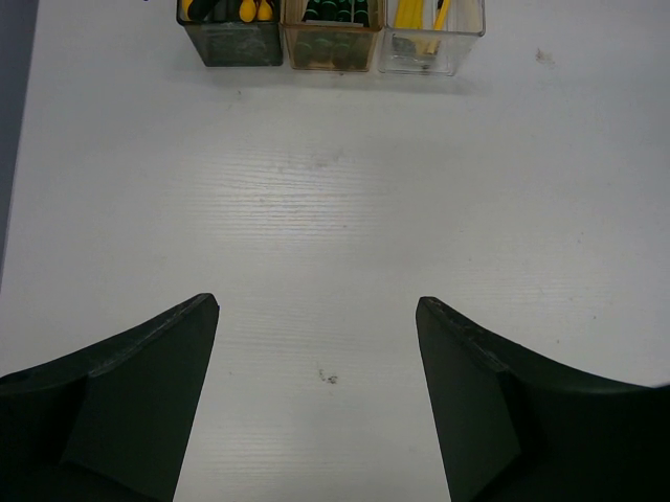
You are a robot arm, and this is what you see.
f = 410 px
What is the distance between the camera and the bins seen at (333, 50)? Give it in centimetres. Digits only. 35.0
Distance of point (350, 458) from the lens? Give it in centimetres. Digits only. 33.1
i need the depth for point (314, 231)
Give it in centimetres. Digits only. 35.6
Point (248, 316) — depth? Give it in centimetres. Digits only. 34.6
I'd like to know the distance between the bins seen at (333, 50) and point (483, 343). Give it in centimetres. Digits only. 32.4
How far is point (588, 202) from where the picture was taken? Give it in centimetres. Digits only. 36.3
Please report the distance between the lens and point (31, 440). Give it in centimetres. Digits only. 5.9
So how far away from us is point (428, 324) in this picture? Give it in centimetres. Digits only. 13.4
